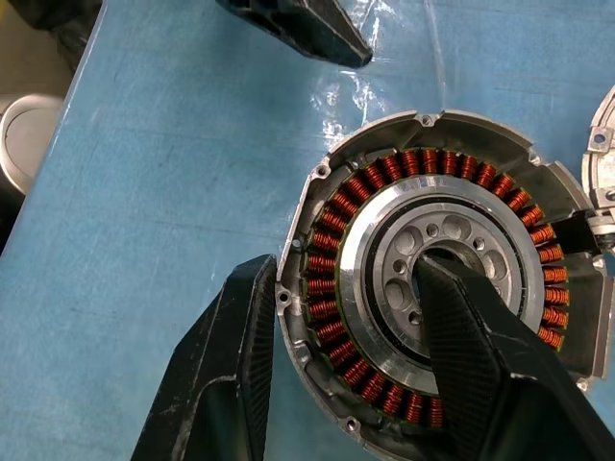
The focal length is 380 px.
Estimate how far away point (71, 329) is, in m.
0.134
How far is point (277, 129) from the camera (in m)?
0.153
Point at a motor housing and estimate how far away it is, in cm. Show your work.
Position in the image: (392, 280)
Opposite edges: (288, 351), (590, 200)
Span in pixels = √((590 − 288)² + (351 − 200)²) = 338 px
True span ≈ 9.2 cm
Distance = focal length × true span / span in pixels = 380 × 9.2 / 338 = 10.3 cm
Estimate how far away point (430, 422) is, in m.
0.097
